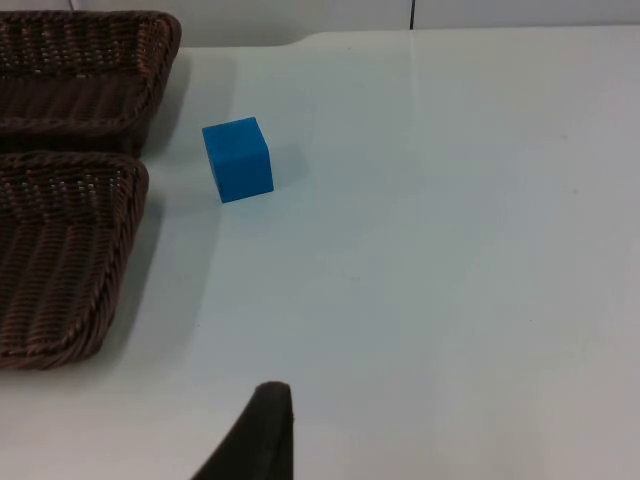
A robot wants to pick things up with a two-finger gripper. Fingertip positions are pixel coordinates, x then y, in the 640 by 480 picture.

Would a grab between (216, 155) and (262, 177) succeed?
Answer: No

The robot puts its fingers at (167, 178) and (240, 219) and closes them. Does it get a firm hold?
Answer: No

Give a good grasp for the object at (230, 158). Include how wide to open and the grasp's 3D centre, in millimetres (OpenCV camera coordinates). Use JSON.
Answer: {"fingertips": [[200, 175], [277, 156]], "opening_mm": 71, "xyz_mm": [-72, -82, 550]}

